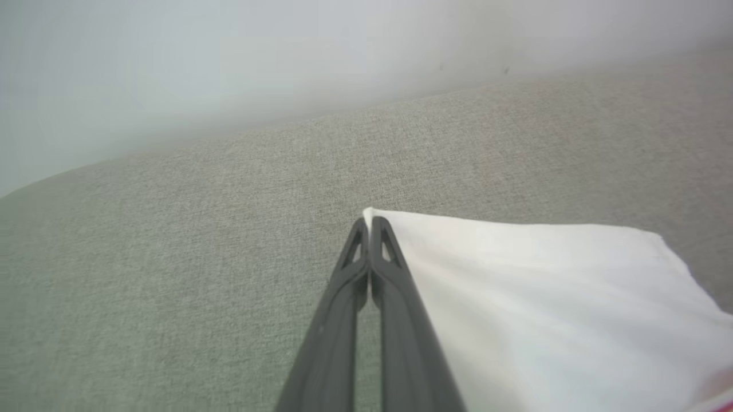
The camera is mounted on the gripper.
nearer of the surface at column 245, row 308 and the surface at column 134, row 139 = the surface at column 245, row 308
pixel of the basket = not in view
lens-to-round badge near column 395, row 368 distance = no round badge visible
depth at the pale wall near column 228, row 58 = 27.2 centimetres
